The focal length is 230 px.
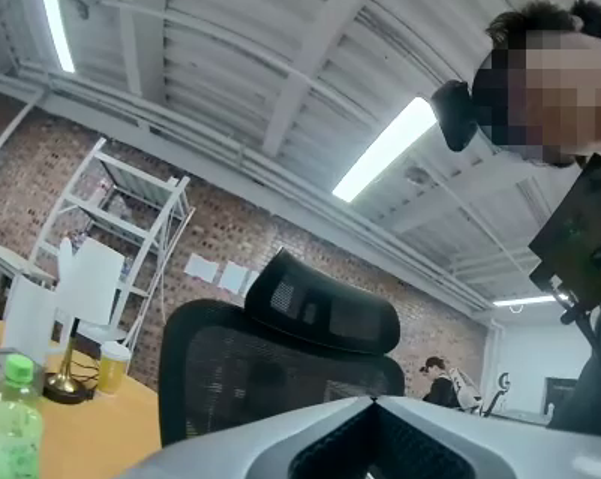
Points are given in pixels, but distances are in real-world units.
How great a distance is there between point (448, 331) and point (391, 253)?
185.5cm

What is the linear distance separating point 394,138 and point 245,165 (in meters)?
1.678

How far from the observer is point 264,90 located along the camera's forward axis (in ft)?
6.823

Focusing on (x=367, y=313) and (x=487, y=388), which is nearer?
(x=367, y=313)

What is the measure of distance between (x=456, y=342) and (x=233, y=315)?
4.158 m

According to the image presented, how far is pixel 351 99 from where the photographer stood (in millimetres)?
1808

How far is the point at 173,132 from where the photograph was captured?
238.8 cm

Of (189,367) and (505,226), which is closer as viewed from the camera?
(189,367)

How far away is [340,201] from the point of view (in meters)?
2.578

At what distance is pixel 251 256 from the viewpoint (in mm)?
2531

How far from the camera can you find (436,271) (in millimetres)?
2789

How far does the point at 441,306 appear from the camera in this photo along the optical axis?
3.132 meters

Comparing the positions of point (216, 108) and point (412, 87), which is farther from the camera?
point (216, 108)

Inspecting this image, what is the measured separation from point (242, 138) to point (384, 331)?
112.67 inches

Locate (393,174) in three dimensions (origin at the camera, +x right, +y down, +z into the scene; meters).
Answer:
(0.954, -0.729, 2.276)

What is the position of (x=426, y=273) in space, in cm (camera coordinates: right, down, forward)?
(176.9, 44.7, 284.3)

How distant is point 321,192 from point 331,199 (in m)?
0.147

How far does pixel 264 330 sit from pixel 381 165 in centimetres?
151.4

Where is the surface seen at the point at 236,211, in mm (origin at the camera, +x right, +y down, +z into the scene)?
(-725, -316, 2644)

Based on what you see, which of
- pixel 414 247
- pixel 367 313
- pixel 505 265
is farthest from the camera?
pixel 414 247

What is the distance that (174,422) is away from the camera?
25.9 cm

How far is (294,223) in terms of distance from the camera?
277.7 cm

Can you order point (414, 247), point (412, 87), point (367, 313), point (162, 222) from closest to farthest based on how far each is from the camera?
point (367, 313) < point (412, 87) < point (162, 222) < point (414, 247)
